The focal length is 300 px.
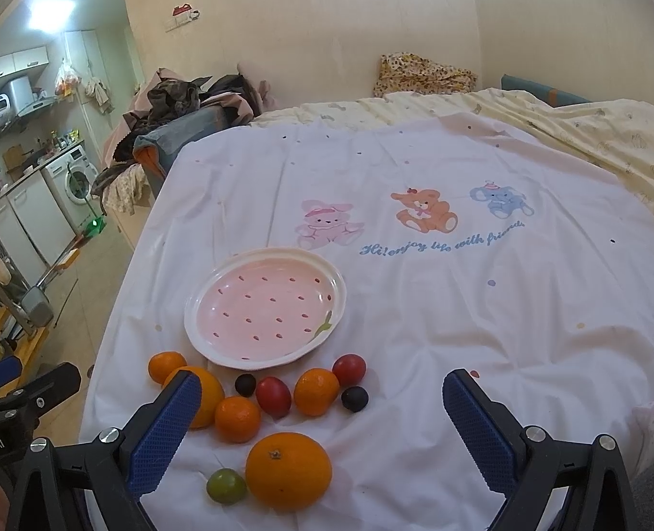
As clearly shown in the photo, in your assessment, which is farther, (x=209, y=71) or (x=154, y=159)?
(x=209, y=71)

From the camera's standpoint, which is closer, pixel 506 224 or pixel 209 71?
pixel 506 224

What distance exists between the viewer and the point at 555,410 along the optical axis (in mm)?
182

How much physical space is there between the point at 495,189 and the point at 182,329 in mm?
586

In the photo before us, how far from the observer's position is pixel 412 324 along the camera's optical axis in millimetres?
309

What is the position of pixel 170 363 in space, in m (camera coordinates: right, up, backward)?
(-0.165, -0.100, -0.268)

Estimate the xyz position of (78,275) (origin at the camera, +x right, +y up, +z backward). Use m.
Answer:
(-1.753, -0.030, -1.545)

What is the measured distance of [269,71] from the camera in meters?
1.38

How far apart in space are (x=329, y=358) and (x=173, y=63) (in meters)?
1.86

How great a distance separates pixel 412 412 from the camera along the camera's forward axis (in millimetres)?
221

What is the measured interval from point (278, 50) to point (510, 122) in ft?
4.14

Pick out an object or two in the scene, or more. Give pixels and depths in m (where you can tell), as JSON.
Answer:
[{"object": "green plum", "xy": [226, 485], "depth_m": 0.171}, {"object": "pink strawberry-pattern plate", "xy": [200, 316], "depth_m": 0.342}, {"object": "cream quilt", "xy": [597, 132]}, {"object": "white sheet", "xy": [478, 330], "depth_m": 0.284}]

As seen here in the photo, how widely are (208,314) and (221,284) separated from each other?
0.05 meters

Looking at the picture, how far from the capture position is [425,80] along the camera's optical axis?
1.42m

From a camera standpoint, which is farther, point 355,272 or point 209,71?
point 209,71

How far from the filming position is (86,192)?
2069 millimetres

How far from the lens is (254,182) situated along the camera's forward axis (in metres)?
0.64

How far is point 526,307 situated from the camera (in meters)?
0.29
